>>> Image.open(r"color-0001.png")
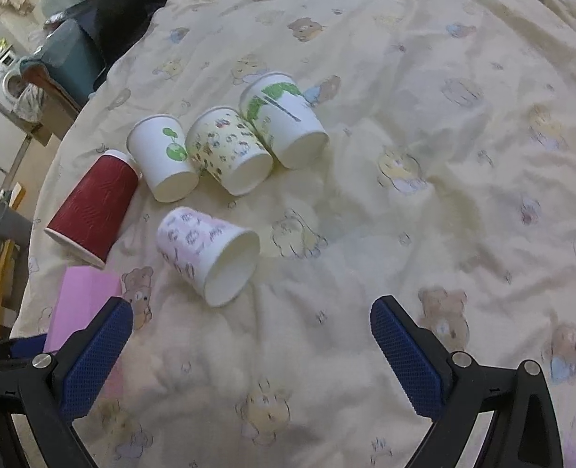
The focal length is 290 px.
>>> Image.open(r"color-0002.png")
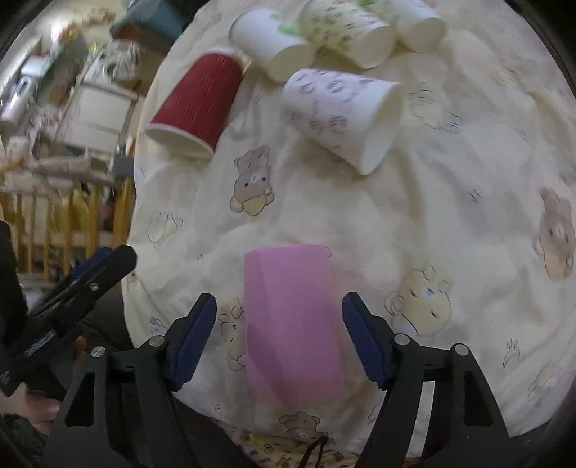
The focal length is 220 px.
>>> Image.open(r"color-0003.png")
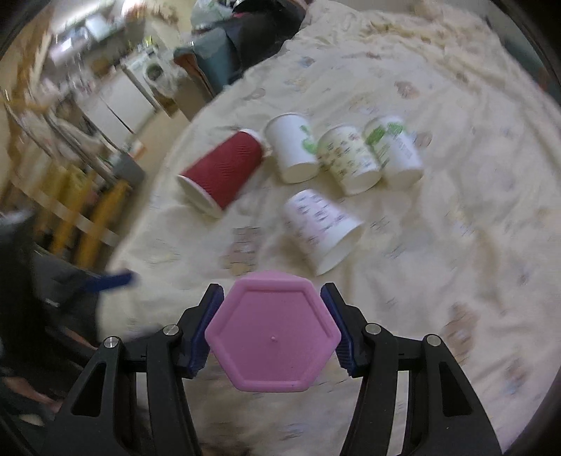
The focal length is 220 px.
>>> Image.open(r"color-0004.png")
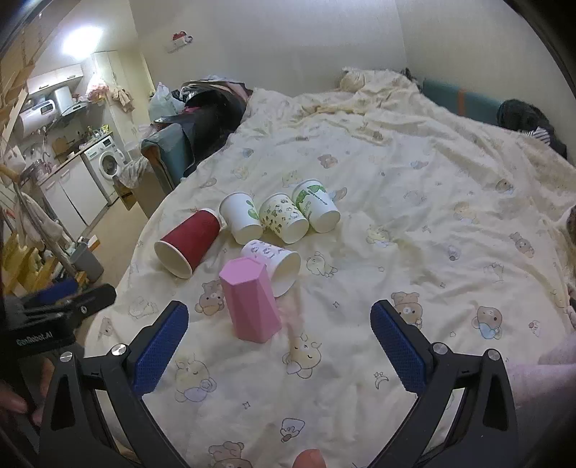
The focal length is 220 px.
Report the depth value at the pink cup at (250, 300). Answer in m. 0.232 meters.
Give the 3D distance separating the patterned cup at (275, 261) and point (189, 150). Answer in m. 0.628 meters.
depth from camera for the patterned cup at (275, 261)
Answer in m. 0.289 meters.
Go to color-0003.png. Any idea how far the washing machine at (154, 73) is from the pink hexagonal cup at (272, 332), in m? 3.062 meters.
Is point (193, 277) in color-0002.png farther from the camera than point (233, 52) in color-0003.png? No.
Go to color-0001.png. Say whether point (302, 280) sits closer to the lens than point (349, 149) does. Yes.
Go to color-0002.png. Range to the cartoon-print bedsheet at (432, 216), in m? 0.119 meters.
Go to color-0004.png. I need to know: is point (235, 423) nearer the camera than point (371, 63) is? Yes.
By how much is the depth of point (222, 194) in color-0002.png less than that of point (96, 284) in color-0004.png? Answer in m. 0.945 meters.
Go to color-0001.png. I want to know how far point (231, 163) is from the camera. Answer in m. 0.248 meters.
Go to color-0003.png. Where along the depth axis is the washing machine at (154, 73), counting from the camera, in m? 1.837 meters.
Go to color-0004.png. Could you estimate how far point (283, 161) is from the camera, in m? 0.617 meters.
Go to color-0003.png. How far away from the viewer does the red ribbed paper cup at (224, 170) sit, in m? 0.275 meters.
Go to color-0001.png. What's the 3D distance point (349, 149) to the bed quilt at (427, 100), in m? 0.114 meters.
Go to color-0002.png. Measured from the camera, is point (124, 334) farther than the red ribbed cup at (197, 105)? Yes.
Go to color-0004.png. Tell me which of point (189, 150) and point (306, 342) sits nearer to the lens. Point (306, 342).
